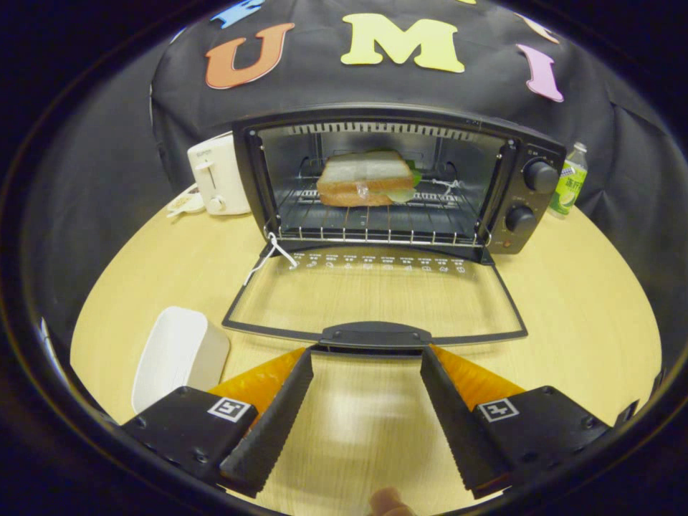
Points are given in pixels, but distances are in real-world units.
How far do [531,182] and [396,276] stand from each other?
0.188 meters

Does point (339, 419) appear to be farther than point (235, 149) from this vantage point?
No

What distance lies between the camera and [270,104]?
49.9 centimetres

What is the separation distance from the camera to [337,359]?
186 mm

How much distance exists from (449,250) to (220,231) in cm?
34.2

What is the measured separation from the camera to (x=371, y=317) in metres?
0.216

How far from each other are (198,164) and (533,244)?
1.813 feet

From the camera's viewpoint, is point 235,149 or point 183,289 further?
point 183,289

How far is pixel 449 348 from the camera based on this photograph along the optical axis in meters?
0.183

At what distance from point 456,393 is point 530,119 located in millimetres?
833

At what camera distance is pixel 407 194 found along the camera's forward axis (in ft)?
0.736

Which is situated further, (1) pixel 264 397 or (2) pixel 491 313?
(2) pixel 491 313

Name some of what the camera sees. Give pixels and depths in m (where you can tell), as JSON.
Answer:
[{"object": "green-labelled bottle", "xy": [567, 183]}, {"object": "wire rack", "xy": [378, 215]}, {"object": "toaster oven", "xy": [464, 212]}, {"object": "round wooden table", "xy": [585, 301]}, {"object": "white dish", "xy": [176, 355]}, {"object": "sandwich", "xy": [363, 179], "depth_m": 0.223}]

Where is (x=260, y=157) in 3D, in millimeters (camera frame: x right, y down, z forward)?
(-84, -113, 201)

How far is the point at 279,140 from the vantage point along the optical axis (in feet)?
0.747

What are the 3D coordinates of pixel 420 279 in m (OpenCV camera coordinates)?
(0.084, 0.027, 0.248)

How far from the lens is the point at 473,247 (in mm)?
249

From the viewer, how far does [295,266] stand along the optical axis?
10.79 inches
